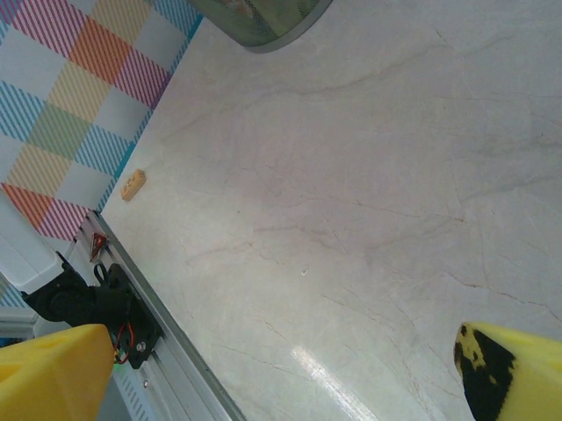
Operator: Where in the image do you see the pale marbled tabletop, and how far from the camera (in metres)? If something is missing from the image, reply none.
Robot: column 352, row 175, 0.366 metres
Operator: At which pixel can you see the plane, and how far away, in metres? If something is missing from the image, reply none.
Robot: none
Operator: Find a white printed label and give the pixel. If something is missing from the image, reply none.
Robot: none
Operator: Depth of point column 122, row 80 from the viewer? Report lengths in metres.
Robot: 0.700
Operator: Please report the distance between the lens and point column 354, row 340. Report lengths in metres.
Robot: 0.314
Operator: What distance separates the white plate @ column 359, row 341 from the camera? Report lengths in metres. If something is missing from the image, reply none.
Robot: none
